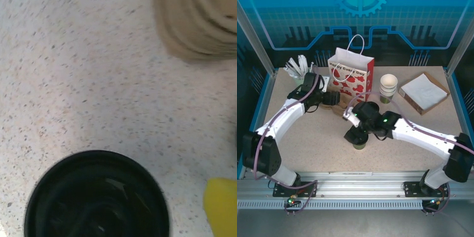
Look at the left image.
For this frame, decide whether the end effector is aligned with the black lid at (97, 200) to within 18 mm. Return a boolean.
False
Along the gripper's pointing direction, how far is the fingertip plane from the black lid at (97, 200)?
It's 31 mm.
